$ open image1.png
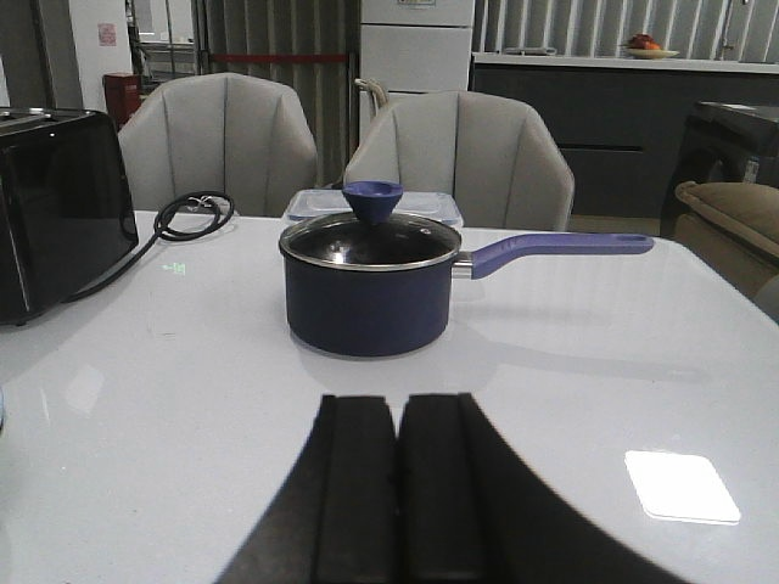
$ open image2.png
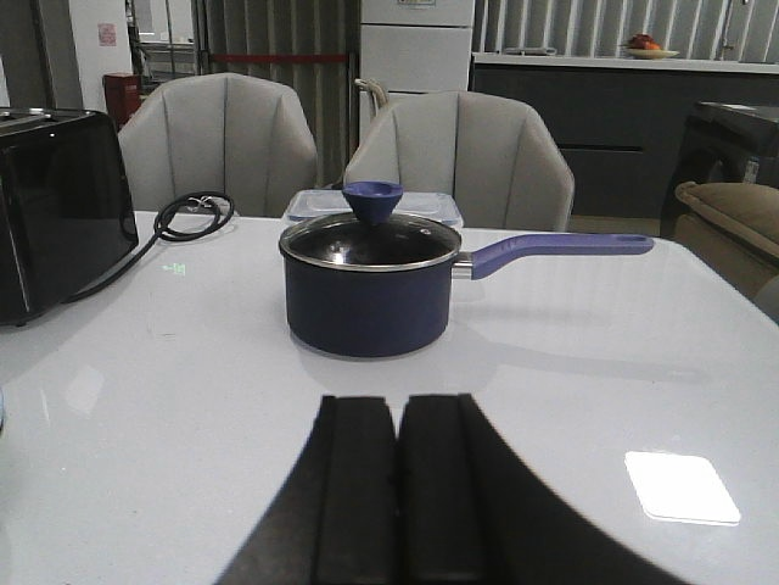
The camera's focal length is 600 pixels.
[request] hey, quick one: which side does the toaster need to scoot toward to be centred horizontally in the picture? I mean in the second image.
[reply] right
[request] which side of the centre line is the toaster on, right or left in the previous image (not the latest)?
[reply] left
